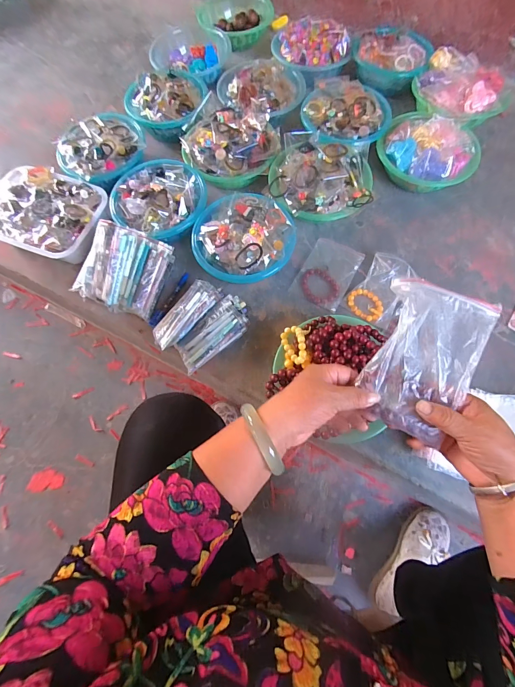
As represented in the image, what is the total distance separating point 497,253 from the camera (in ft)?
2.43

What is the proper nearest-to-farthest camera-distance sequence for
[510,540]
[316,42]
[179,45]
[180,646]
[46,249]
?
[180,646] → [510,540] → [46,249] → [316,42] → [179,45]

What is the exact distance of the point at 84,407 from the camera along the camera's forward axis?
0.83 meters

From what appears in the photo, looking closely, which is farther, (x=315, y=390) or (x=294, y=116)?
(x=294, y=116)

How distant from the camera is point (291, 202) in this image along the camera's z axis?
2.400 feet

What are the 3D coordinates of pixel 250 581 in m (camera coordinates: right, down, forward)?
(-0.009, 0.285, 0.380)

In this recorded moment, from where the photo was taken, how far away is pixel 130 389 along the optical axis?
2.807 feet

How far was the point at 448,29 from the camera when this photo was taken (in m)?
0.93

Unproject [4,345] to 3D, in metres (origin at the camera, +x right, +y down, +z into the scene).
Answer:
(-0.744, 0.007, 0.930)

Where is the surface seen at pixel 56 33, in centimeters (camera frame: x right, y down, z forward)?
(-69.6, -107.3, 109.6)

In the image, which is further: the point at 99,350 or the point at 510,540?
the point at 99,350

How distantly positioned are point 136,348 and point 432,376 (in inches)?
30.58

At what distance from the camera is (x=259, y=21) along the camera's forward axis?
103.8 cm

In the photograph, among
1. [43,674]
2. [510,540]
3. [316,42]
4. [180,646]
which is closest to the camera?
[43,674]

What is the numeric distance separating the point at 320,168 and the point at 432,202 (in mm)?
307

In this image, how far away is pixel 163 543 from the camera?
0.27 meters

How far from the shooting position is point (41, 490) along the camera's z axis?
77.0 cm

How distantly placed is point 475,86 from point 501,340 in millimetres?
638

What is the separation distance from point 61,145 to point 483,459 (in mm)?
1032

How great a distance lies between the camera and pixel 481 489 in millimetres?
314

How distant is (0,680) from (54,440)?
749 millimetres

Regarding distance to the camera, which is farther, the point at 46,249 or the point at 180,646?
the point at 46,249

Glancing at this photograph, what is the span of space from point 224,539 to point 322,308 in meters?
0.51
